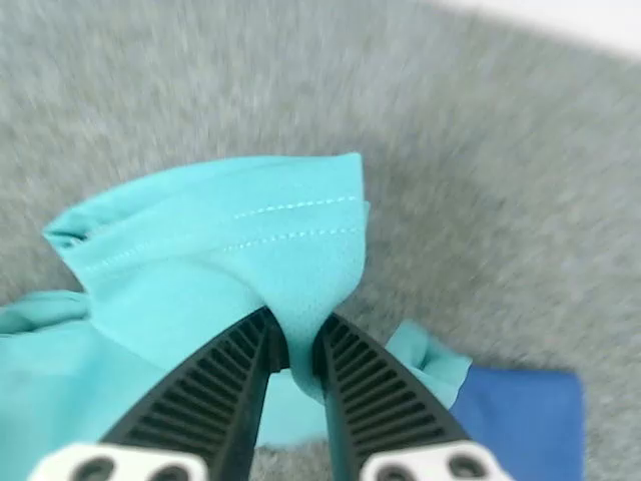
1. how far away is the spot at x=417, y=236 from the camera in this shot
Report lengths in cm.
Approximately 32.8 cm
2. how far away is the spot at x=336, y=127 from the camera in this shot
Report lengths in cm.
Approximately 32.8 cm
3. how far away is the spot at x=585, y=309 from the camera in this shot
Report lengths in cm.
Approximately 34.3 cm
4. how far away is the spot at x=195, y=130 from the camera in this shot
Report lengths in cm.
Approximately 31.1 cm
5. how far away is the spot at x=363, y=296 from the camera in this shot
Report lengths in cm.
Approximately 31.6 cm
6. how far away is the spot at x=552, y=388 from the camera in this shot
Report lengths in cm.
Approximately 30.9 cm
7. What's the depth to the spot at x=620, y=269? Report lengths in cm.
Approximately 35.3 cm
